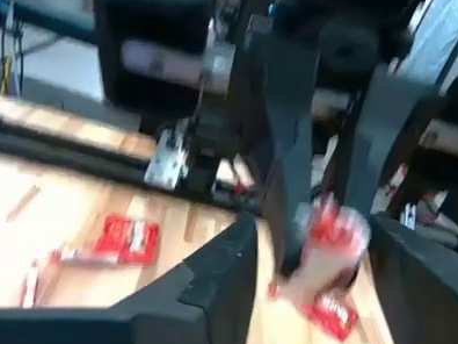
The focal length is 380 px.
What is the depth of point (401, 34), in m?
0.157
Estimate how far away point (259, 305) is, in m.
0.488
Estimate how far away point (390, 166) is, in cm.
13.5
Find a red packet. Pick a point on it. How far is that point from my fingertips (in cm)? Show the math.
Where the fingertips would meet: at (315, 229), depth: about 11.0 cm
Red packet: at (129, 239), depth: about 49.6 cm
Ahead = object depth - fingertip depth = 49.6 - 11.0 = 38.6 cm
Right of the fingertips: about -21.0 cm
Down from the fingertips: about 8.2 cm
Total distance = sqrt(ahead^2 + right^2 + down^2) = sqrt(38.6^2 + (-21.0)^2 + 8.2^2) = 44.7 cm
